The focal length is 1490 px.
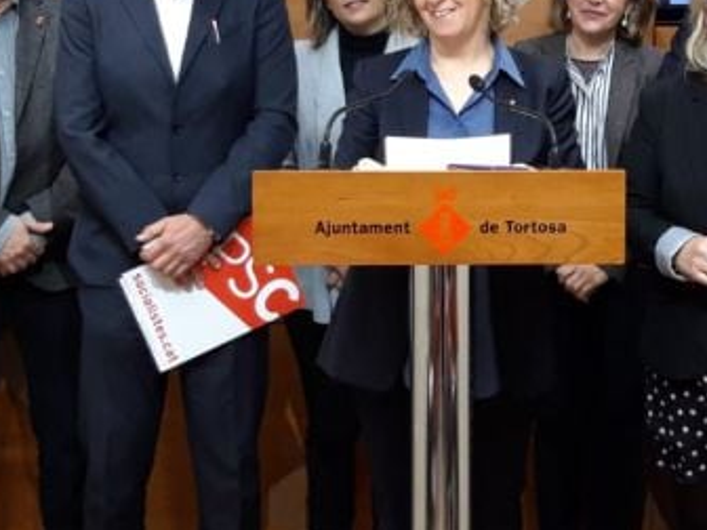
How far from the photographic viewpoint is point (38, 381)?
3802 millimetres

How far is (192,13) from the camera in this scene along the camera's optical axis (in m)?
3.20

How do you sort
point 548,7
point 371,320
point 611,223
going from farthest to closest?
1. point 548,7
2. point 371,320
3. point 611,223

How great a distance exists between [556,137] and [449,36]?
0.91 ft

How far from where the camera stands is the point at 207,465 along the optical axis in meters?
3.27

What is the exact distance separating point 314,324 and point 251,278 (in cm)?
52

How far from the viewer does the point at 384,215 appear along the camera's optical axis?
2.00 m

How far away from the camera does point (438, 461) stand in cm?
222

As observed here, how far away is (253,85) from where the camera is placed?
326 centimetres

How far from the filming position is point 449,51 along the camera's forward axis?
2735 mm

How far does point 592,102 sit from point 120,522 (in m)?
1.40

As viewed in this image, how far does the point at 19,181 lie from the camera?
12.0ft

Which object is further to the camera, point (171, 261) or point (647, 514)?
point (647, 514)

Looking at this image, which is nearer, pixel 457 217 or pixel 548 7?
pixel 457 217

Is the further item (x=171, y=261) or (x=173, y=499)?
(x=173, y=499)

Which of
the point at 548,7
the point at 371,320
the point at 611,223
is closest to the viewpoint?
the point at 611,223

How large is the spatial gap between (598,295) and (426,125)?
1.00 meters

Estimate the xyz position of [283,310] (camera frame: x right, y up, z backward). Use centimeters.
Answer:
(-14, -9, -319)

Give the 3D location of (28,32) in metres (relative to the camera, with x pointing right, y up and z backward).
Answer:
(-0.78, 0.57, -3.66)

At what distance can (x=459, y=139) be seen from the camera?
2439mm

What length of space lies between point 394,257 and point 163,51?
4.37 ft

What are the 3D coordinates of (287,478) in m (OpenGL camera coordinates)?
(-0.17, -0.57, -4.12)

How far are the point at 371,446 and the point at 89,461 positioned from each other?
0.72 meters
